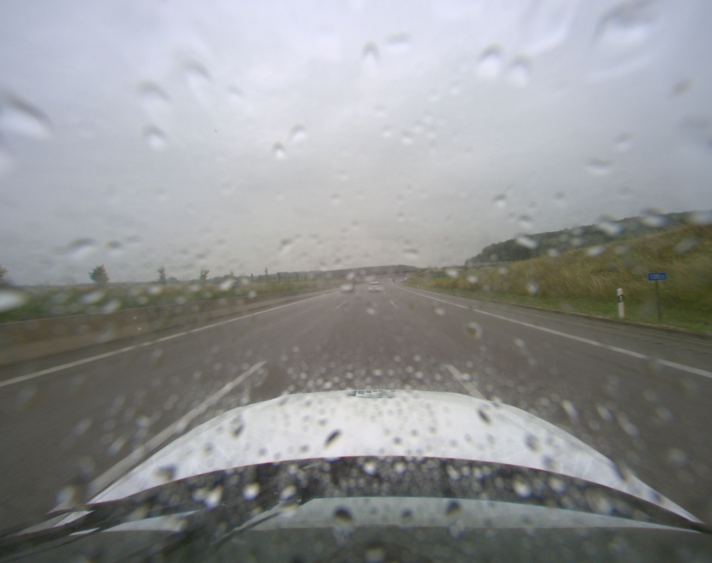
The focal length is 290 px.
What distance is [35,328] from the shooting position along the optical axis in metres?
6.44

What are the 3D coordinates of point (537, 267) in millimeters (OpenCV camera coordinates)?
(15961, -1248, 24650)

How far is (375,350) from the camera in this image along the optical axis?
20.8ft

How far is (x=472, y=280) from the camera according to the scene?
36387mm

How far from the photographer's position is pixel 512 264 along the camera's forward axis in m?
31.2

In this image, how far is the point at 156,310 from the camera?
9.89 metres

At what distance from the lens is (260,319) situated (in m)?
11.8

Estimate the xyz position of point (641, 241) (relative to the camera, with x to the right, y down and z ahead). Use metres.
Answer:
(16.52, -2.28, 15.99)

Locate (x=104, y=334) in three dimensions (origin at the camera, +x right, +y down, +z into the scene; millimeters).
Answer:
(-6539, 1365, 7867)

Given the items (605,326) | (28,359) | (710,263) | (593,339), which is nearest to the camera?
(28,359)

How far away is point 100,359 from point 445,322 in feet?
30.0

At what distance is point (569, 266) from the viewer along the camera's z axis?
66.3 feet

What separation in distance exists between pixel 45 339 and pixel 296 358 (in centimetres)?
558

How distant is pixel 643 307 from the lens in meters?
11.7

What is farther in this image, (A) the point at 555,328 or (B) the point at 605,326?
(B) the point at 605,326

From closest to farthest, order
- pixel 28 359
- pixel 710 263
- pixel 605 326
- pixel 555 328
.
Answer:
pixel 28 359 < pixel 555 328 < pixel 605 326 < pixel 710 263

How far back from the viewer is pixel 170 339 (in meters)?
8.33

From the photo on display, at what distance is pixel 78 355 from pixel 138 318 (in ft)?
8.47

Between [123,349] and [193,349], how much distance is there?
176 cm

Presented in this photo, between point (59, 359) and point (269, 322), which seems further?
point (269, 322)

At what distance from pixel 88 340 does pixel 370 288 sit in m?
31.3

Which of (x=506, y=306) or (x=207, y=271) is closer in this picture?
(x=506, y=306)

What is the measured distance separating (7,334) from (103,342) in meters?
1.85
